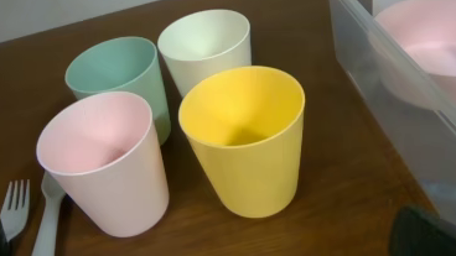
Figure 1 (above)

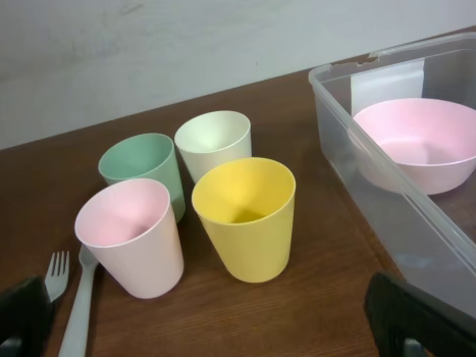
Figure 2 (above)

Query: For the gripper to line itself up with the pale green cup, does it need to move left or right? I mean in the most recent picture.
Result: left
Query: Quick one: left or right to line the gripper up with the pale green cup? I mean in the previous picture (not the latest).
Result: left
